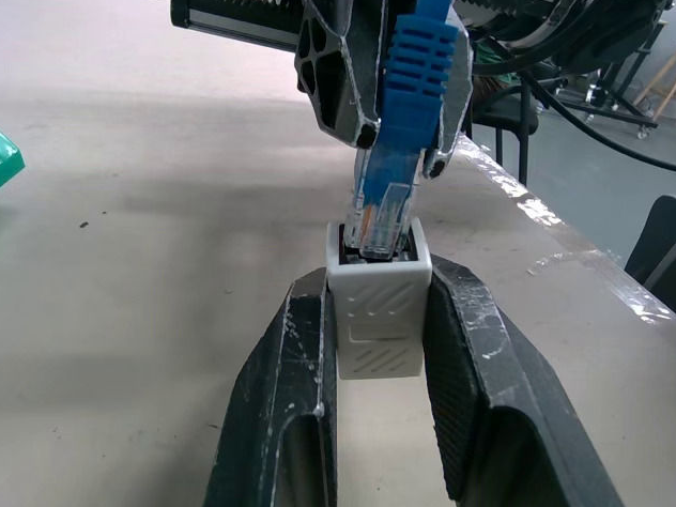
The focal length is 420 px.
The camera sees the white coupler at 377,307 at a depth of 8.5 cm.
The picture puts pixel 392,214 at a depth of 8.2 cm.
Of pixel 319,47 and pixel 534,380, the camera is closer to pixel 534,380.
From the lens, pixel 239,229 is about 17.5 cm away.
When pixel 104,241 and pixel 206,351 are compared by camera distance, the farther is pixel 104,241.
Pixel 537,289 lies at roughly 17.6 cm from the camera.
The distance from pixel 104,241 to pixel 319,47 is 11.2 cm.
